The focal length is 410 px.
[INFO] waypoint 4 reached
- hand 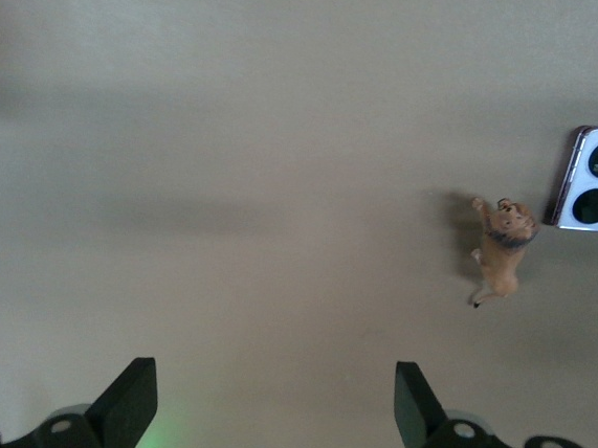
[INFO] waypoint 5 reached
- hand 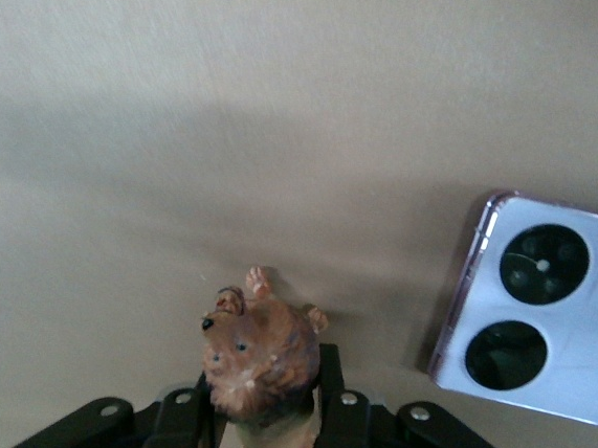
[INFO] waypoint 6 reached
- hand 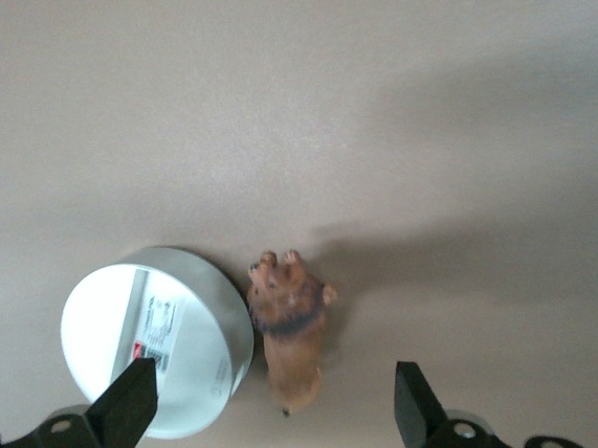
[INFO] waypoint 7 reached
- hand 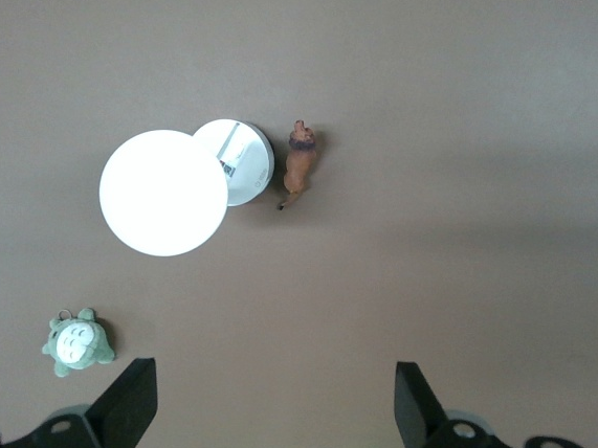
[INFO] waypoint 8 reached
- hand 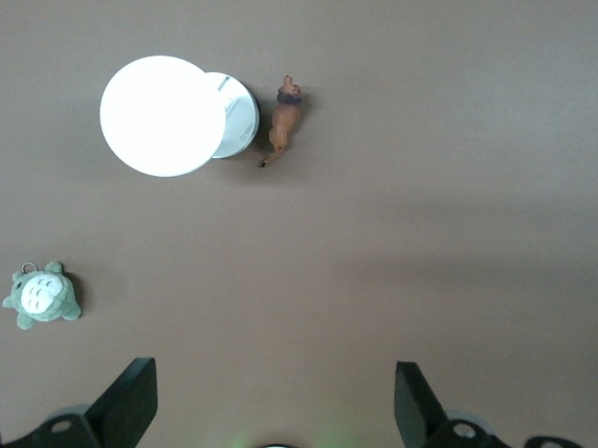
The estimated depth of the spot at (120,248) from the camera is 65.0 cm.
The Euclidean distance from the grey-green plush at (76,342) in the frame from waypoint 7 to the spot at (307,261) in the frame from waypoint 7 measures 37.9 cm.
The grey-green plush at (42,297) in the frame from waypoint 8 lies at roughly 60.3 cm from the camera.
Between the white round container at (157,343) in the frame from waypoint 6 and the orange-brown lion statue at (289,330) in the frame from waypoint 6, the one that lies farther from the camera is the white round container.
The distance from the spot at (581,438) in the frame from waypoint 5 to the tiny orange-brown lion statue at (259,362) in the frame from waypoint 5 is 17.0 cm.
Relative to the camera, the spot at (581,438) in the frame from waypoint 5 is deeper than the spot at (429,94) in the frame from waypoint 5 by 2.8 cm.
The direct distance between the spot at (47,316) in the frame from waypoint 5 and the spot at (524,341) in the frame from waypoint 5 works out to 21.1 cm.
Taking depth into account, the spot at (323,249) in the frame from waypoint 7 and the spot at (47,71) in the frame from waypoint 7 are 47.9 cm apart.
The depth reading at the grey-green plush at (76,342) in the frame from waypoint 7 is 62.3 cm.
